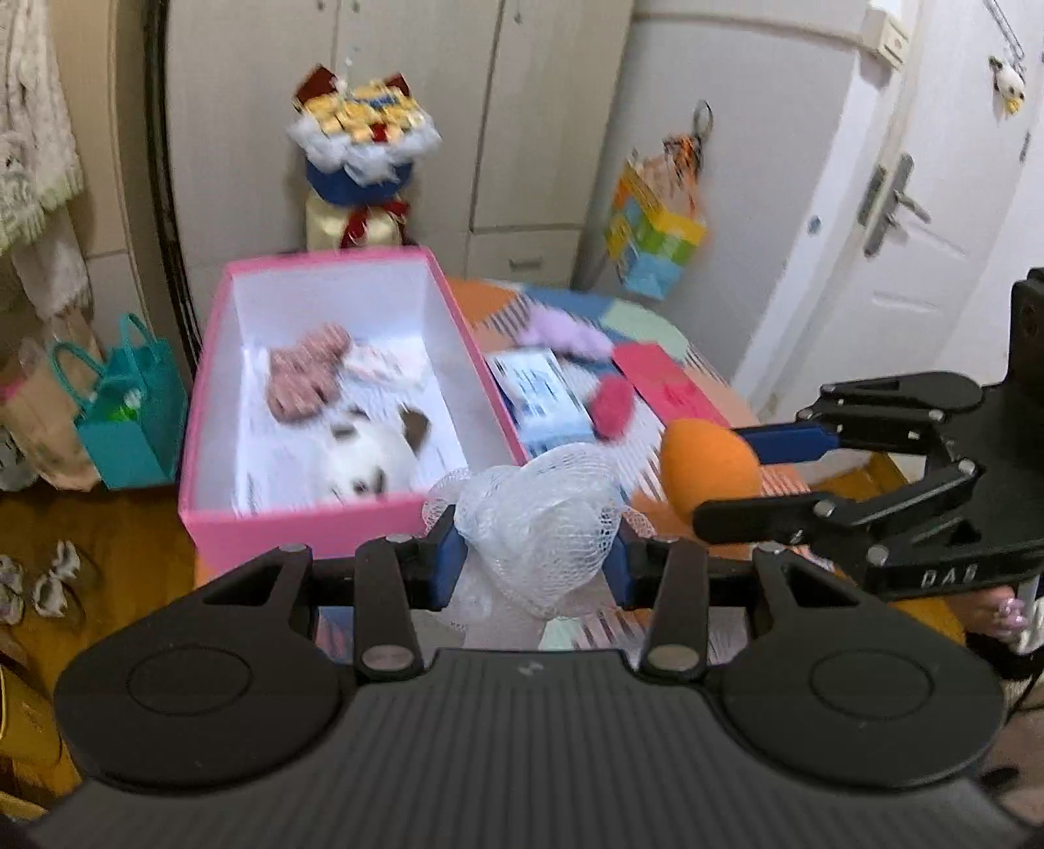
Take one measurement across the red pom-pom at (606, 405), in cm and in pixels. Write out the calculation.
True size ≈ 4.3 cm
Edges: (591, 399), (632, 417)
Size in pixels = √((632 − 591)² + (417 − 399)²) = 45 px
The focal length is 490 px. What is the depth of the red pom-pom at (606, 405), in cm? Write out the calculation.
Depth = focal length × true size ÷ size in pixels = 490 × 4.3 ÷ 45 = 46.8 cm
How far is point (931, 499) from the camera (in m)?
0.119
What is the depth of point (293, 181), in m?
0.877
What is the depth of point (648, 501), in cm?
42.0
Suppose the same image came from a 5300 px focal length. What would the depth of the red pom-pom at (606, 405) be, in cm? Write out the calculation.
Depth = focal length × true size ÷ size in pixels = 5300 × 4.3 ÷ 45 = 506.4 cm
